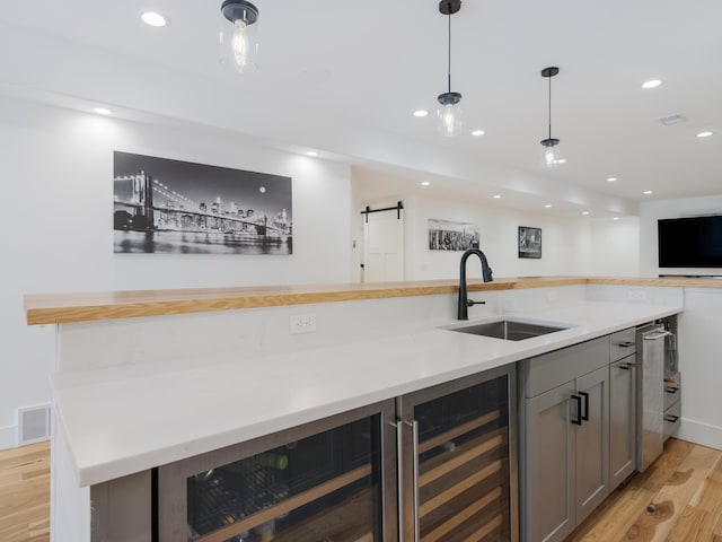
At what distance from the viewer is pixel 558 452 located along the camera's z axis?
1548 mm

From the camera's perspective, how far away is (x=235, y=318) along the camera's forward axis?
1.37 meters

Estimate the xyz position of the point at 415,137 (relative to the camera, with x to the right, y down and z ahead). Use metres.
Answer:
(0.57, -1.39, 4.15)

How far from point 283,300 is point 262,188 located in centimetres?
219

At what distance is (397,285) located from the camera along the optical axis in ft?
7.12

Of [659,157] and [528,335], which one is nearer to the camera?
[528,335]

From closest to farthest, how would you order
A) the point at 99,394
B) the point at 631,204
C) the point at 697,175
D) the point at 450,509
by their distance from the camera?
1. the point at 99,394
2. the point at 450,509
3. the point at 697,175
4. the point at 631,204

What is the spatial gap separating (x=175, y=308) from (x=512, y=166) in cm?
509

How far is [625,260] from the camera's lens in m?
8.80

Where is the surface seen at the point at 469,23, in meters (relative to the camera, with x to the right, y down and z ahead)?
(0.61, -1.38, 2.22)

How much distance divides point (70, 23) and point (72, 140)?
2.38 feet

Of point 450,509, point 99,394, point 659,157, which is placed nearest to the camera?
point 99,394

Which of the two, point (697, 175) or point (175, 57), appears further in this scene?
point (697, 175)

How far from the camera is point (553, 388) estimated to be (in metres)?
1.53

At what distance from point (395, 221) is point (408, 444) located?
5.81 m

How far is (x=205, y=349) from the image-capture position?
4.29 ft

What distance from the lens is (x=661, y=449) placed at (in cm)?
240

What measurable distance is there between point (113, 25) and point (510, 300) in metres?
2.76

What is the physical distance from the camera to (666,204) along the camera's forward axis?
26.0 ft

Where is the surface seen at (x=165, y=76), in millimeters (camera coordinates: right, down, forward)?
(-1339, -1331, 2723)

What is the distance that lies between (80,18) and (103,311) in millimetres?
2012

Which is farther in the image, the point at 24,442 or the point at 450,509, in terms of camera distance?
the point at 24,442

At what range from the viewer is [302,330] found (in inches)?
59.9
